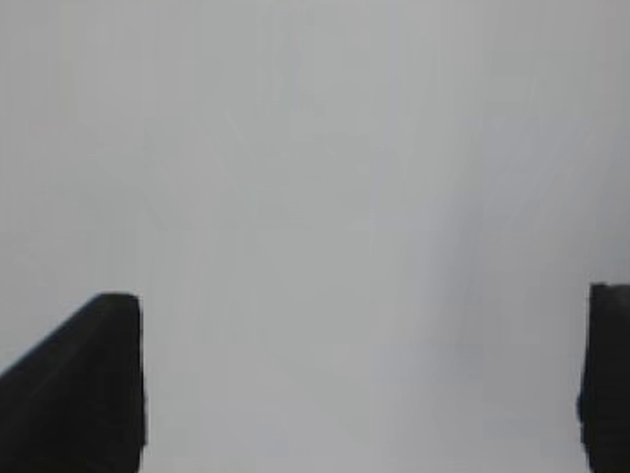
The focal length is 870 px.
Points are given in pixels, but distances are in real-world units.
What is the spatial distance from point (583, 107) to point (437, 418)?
131mm

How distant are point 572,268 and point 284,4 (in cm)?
16.8

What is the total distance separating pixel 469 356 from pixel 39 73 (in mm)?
230

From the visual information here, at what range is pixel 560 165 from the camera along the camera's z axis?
1.070 ft

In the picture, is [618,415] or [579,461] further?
[579,461]

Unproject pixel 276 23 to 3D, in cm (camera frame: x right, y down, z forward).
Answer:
(-1.7, -9.3, 37.5)

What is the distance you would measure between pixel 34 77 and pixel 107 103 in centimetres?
4.0

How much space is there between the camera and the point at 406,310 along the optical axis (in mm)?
327

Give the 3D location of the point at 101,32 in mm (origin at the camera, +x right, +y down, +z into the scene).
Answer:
(-96, -92, 396)

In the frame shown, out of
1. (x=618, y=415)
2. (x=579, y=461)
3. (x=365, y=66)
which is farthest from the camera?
(x=365, y=66)

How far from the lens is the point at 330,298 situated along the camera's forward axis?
336mm

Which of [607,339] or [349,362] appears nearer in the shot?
[607,339]

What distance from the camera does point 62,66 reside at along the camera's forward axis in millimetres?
396

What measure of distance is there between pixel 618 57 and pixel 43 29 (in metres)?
0.256

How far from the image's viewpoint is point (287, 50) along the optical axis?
370 mm

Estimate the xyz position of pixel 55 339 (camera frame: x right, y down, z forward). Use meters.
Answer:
(-0.030, 0.012, 0.106)

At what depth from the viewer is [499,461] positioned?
305 millimetres

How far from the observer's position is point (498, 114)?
33.8 centimetres

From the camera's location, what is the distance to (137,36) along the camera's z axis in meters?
0.391

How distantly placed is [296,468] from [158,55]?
0.610 feet

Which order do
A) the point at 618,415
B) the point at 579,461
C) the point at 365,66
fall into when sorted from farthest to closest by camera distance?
the point at 365,66 > the point at 579,461 > the point at 618,415

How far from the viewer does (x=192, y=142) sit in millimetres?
369

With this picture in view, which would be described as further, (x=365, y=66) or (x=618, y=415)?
(x=365, y=66)
